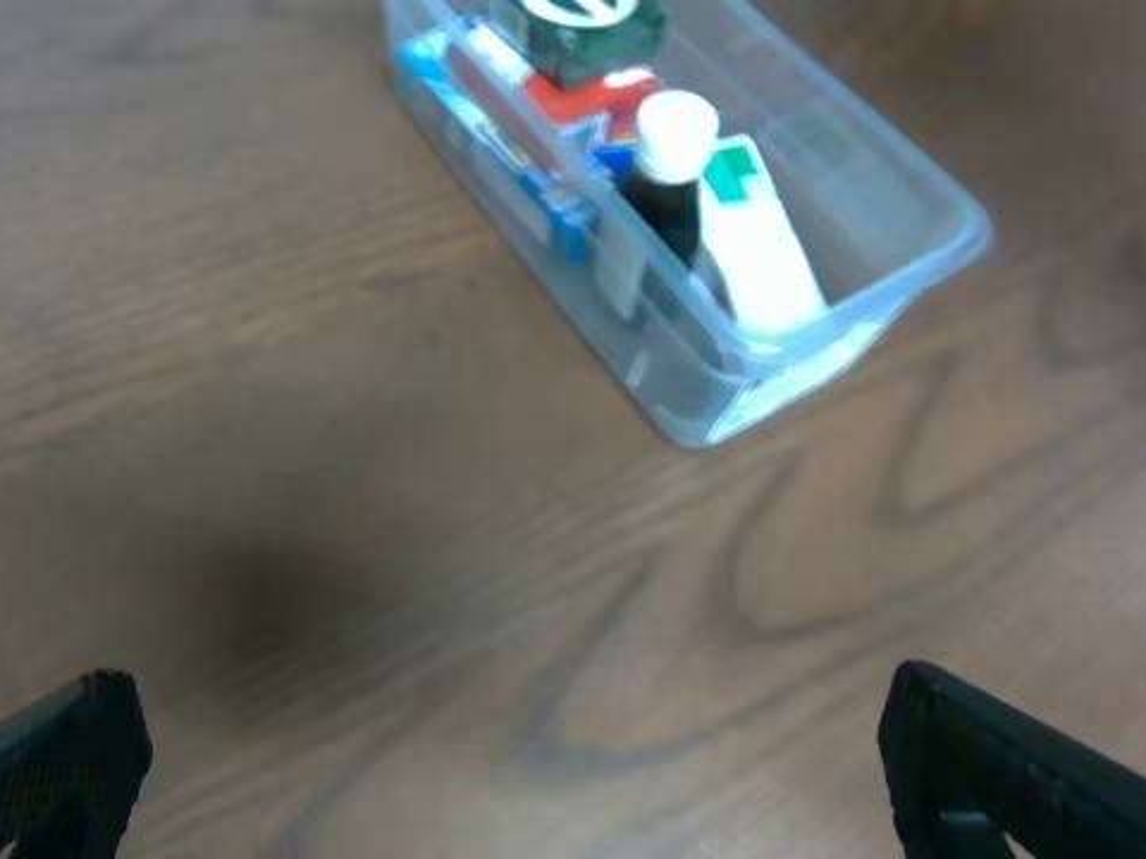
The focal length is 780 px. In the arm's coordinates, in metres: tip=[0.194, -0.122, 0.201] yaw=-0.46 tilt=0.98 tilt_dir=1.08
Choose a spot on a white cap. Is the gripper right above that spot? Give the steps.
White cap: at (676, 115)
Where the gripper would land: (454, 820)
Error right in the image ≈ 0.074 m
Error up in the image ≈ 0.233 m
Image right, in the arm's axes = (cos(yaw), sin(yaw)) = (cos(-0.46), sin(-0.46)) = (0.896, -0.444)
Image up, in the arm's axes = (-sin(yaw), cos(yaw)) = (0.444, 0.896)
Move = error right × image right + error up × image up = 0.074 × (0.896, -0.444) + 0.233 × (0.444, 0.896) = (0.170, 0.176) m
New position = tip + move = (0.194, -0.122) + (0.170, 0.176) = (0.364, 0.054) m
Length of the move = √(0.170² + 0.176²) = 0.245 m
Lined up (within 0.02 m)? 0.245 ≥ 0.02, so no
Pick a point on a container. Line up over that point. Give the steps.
Container: at (889, 225)
Where the gripper would land: (454, 820)
Error right in the image ≈ 0.181 m
Error up in the image ≈ 0.230 m
Image right, in the arm's axes = (cos(yaw), sin(yaw)) = (cos(-0.46), sin(-0.46)) = (0.896, -0.444)
Image up, in the arm's axes = (-sin(yaw), cos(yaw)) = (0.444, 0.896)
Move = error right × image right + error up × image up = 0.181 × (0.896, -0.444) + 0.230 × (0.444, 0.896) = (0.264, 0.126) m
New position = tip + move = (0.194, -0.122) + (0.264, 0.126) = (0.458, 0.004) m
Length of the move = √(0.264² + 0.126²) = 0.293 m
Already lined up (within 0.02 m)? 0.293 ≥ 0.02, so no
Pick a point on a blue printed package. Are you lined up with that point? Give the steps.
Blue printed package: at (555, 213)
Where the gripper would land: (454, 820)
Error right in the image ≈ 0.039 m
Error up in the image ≈ 0.263 m
Image right, in the arm's axes = (cos(yaw), sin(yaw)) = (cos(-0.46), sin(-0.46)) = (0.896, -0.444)
Image up, in the arm's axes = (-sin(yaw), cos(yaw)) = (0.444, 0.896)
Move = error right × image right + error up × image up = 0.039 × (0.896, -0.444) + 0.263 × (0.444, 0.896) = (0.152, 0.218) m
New position = tip + move = (0.194, -0.122) + (0.152, 0.218) = (0.346, 0.096) m
Length of the move = √(0.152² + 0.218²) = 0.266 m
Lined up (within 0.02 m)? 0.266 ≥ 0.02, so no
